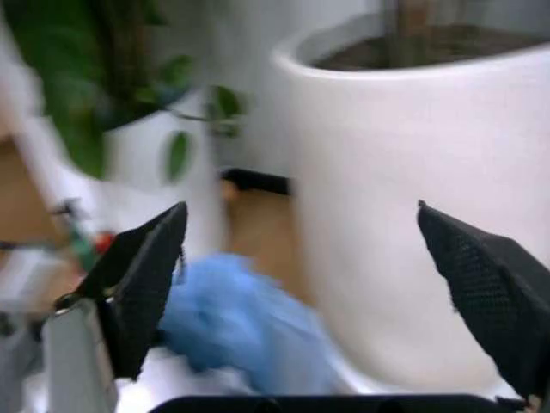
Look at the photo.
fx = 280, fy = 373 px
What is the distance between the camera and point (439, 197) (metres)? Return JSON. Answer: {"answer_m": 0.267}
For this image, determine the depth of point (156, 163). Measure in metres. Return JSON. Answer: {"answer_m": 0.709}
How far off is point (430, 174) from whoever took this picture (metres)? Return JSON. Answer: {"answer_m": 0.262}
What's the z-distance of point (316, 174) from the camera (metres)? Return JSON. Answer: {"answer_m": 0.379}
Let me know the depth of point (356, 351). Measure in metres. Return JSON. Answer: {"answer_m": 0.454}
